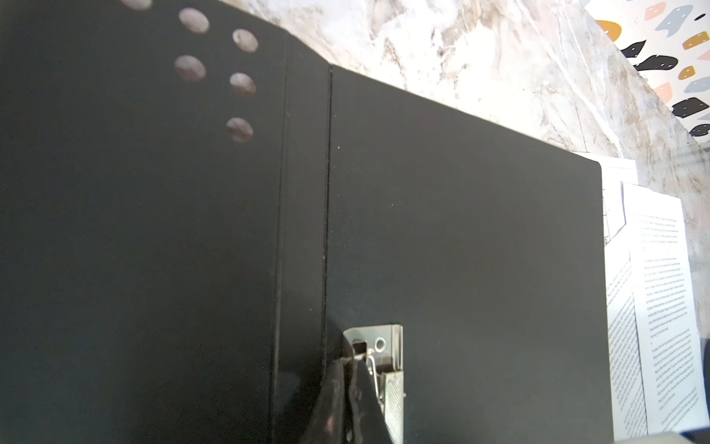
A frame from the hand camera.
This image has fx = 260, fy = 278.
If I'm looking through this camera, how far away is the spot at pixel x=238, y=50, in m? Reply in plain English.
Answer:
Around 0.090 m.
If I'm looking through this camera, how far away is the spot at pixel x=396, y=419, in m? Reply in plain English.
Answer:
Around 0.101 m.
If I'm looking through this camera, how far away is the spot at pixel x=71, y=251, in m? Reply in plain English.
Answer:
Around 0.063 m.
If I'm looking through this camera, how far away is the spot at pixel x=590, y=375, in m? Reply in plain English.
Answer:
Around 0.187 m.
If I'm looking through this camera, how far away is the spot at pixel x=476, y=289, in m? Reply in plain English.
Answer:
Around 0.136 m.
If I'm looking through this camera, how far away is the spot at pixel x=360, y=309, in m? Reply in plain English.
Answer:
Around 0.101 m.
